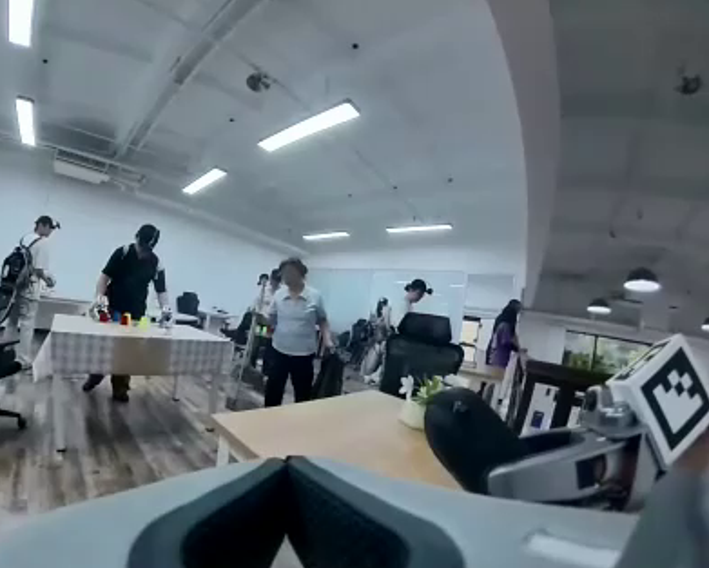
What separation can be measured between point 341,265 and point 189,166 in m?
3.885

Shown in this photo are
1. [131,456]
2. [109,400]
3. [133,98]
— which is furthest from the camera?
[133,98]

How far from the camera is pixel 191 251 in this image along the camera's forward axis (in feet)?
16.143

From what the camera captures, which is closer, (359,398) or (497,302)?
(359,398)

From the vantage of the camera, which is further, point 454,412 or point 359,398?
point 359,398

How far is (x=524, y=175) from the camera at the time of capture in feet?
12.590

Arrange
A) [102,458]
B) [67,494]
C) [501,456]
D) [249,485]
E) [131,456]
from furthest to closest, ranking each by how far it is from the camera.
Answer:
[131,456]
[102,458]
[67,494]
[501,456]
[249,485]

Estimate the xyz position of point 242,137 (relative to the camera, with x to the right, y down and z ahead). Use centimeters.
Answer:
(-155.1, -223.9, 364.0)

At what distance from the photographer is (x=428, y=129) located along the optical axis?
348.3 centimetres

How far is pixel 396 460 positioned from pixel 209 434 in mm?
1815

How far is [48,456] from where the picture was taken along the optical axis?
2.357ft

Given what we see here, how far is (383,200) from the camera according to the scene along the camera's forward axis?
556.4 centimetres

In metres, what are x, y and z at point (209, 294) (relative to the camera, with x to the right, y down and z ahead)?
(-3.069, 0.175, 5.274)

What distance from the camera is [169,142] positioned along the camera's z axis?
3461 mm

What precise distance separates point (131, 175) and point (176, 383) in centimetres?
365.9

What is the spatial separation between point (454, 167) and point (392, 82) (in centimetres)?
189.4

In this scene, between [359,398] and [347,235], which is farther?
[347,235]

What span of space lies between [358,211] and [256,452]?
6.064 m

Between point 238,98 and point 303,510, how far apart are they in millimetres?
3900

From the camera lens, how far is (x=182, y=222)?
4.729m

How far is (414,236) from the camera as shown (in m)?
5.961

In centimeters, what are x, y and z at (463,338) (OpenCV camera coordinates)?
(218.4, 102.9, 538.8)

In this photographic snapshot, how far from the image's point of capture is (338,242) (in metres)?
6.651
